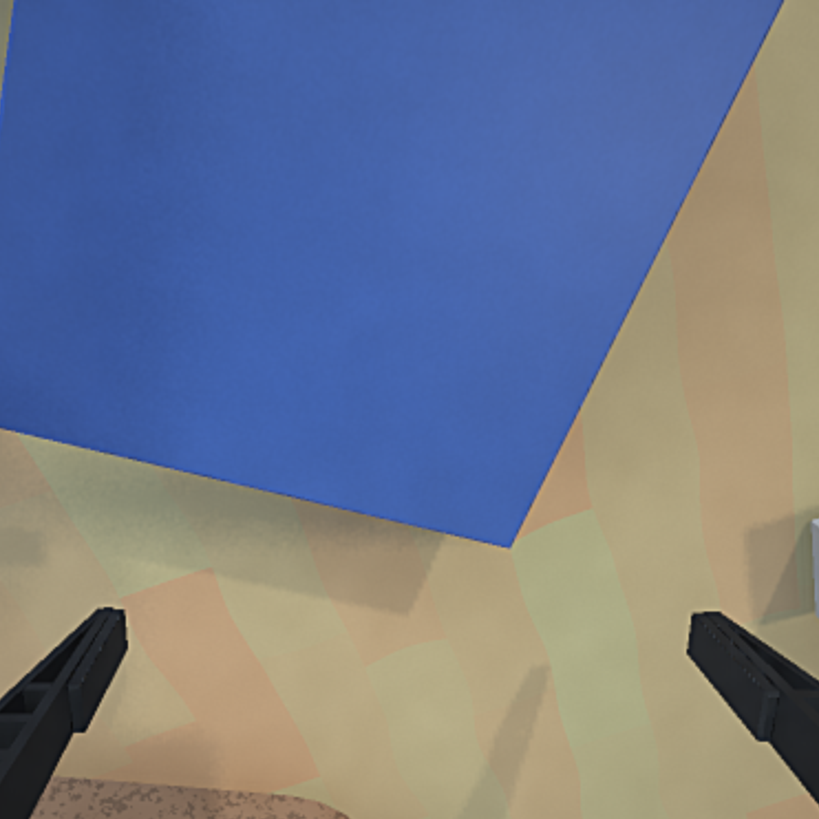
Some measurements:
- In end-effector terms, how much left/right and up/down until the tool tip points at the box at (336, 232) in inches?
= 0.5 left, 2.6 up
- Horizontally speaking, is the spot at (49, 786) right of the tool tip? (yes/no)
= no
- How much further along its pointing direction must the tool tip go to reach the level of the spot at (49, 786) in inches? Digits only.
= 1.3
